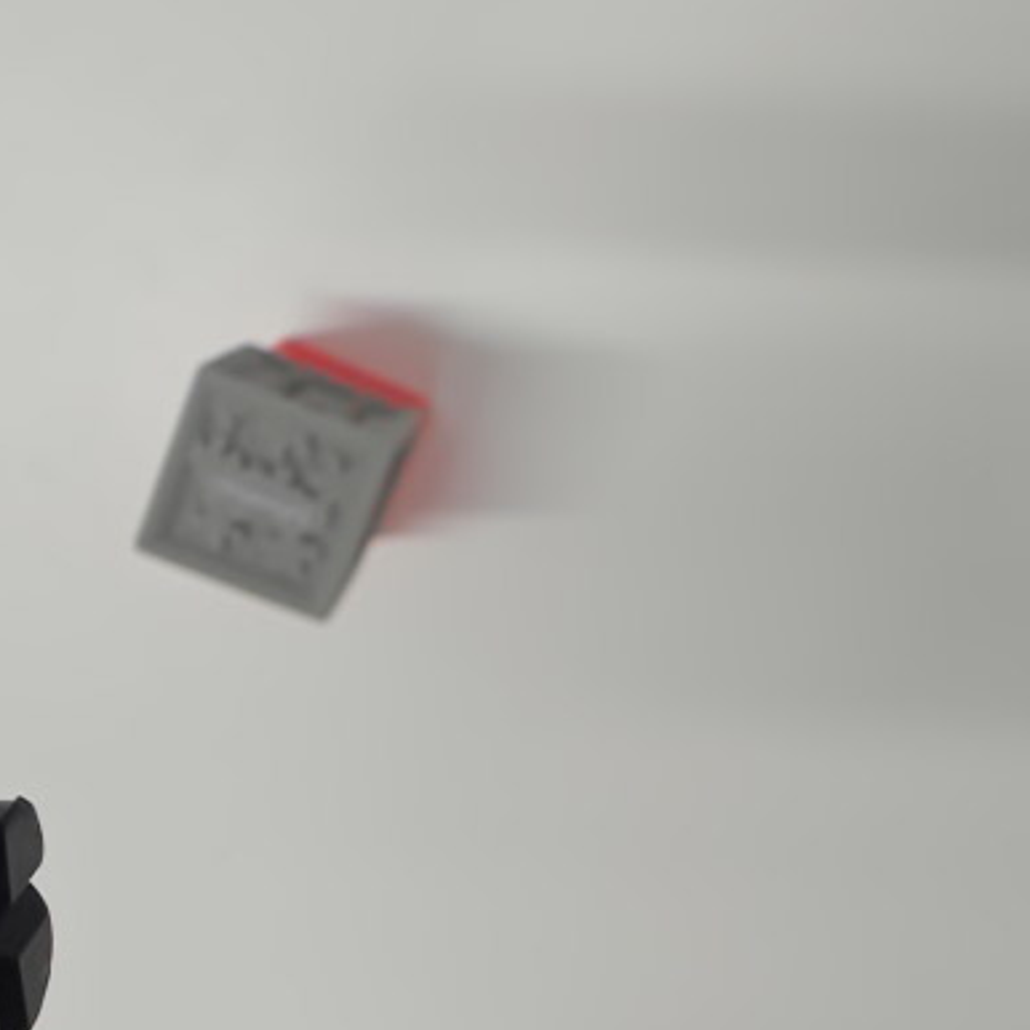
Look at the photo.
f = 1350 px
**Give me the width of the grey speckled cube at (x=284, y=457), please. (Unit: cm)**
Best guess: 5.6 centimetres.

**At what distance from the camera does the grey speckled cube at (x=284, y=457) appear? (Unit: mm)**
356 millimetres from the camera.

